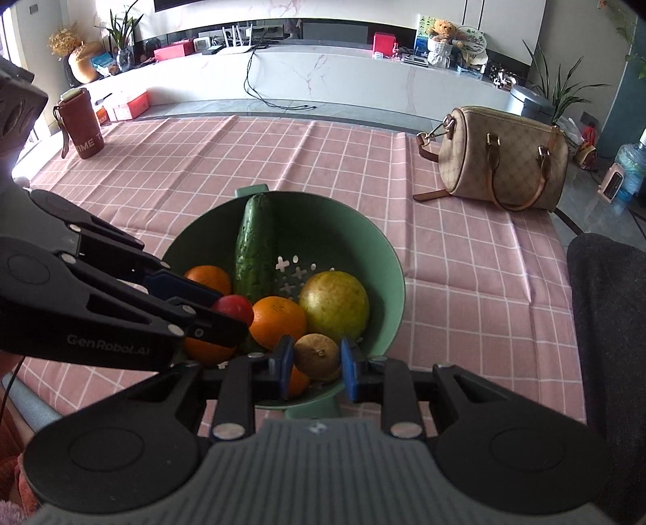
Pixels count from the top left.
Prompt: Need depth of pixel (369, 263) from the camera. I need it in mm.
Response: 262

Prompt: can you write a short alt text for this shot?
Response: A robot gripper reaches over a green bowl of fruit on a pink checked tablecloth.

Prompt: Between the brown cup @ (81, 125) and the small brownish fruit @ (317, 355), which is at greater depth?
Response: brown cup

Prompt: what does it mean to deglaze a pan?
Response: Loosening browned bits with liquid

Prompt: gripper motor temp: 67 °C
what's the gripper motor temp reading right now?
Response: The gripper motor is reading 67 °C.

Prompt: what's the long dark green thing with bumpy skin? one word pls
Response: Cucumber

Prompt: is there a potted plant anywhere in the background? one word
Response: Yes

